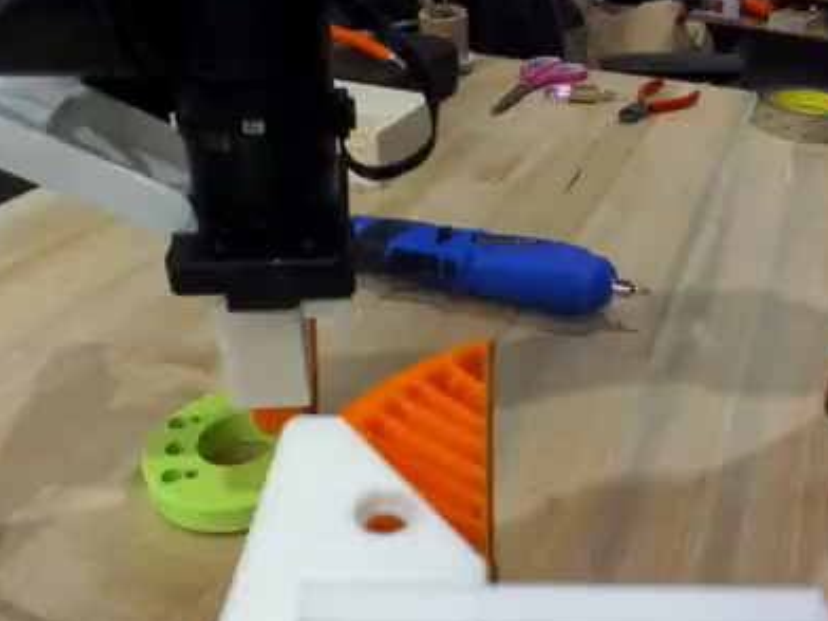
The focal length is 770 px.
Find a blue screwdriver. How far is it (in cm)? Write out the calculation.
Position in the image: (535, 273)
Endpoints: (488, 299), (499, 235)
Apparent size = √((499 − 488)² + (299 − 235)²) = 65 px
Actual size ≈ 4.3 cm
Depth = focal length × actual size / apparent size = 770 × 4.3 / 65 = 50.9 cm
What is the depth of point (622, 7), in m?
1.581
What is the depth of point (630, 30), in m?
1.551
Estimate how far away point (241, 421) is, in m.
0.395
